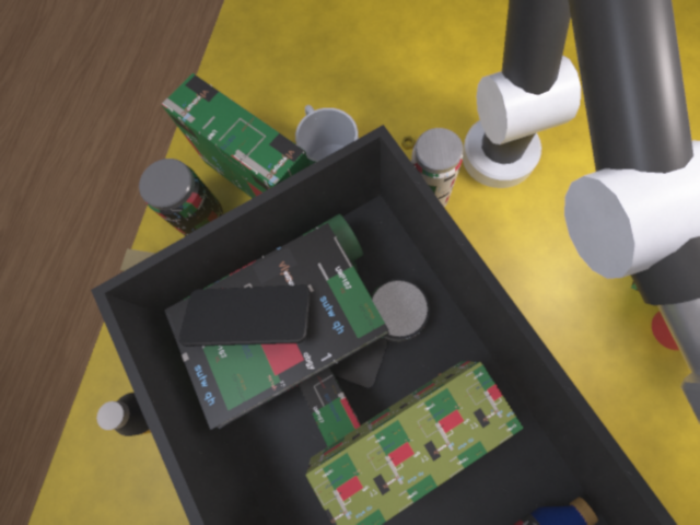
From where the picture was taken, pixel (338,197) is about 63cm away.
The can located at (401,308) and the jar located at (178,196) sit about 34cm from each other.
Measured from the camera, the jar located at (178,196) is 59cm away.
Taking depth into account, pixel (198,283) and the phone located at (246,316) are 14cm apart.
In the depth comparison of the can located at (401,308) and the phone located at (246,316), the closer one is the phone.
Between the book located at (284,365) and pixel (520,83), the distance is 44cm.
